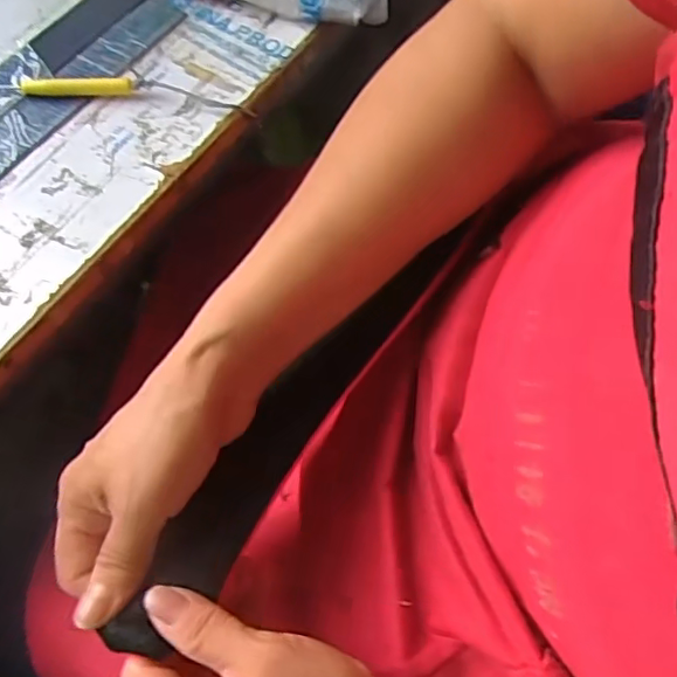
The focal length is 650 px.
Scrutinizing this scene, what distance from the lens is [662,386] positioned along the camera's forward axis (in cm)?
17.8

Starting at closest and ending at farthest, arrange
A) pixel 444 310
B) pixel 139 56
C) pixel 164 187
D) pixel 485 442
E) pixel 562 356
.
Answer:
1. pixel 562 356
2. pixel 485 442
3. pixel 444 310
4. pixel 164 187
5. pixel 139 56

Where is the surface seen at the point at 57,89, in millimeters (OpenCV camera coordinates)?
(-189, -168, 441)

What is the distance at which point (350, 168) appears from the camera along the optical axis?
30.3cm

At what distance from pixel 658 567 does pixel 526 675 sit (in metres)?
0.09

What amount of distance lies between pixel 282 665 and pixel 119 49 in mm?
421

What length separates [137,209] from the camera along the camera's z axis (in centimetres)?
41.0

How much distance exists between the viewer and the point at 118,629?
0.28m

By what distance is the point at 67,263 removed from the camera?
39.3 centimetres

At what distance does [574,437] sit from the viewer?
0.831ft

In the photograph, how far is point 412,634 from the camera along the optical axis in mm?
312

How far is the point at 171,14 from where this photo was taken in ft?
1.60

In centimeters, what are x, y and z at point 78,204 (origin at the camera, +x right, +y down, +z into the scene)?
(-16.3, -8.5, 41.2)

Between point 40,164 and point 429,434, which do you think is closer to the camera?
point 429,434

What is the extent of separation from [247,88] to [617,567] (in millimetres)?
380

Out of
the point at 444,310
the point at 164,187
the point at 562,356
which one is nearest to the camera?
the point at 562,356

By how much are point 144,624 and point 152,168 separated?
277 millimetres

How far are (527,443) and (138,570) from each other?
175mm

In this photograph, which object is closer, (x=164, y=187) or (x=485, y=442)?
(x=485, y=442)

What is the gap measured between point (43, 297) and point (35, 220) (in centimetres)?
5.6

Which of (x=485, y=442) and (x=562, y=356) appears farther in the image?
(x=485, y=442)

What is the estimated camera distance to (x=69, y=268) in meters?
0.39

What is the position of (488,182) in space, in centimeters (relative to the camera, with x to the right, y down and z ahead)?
(7.5, -7.8, 32.7)
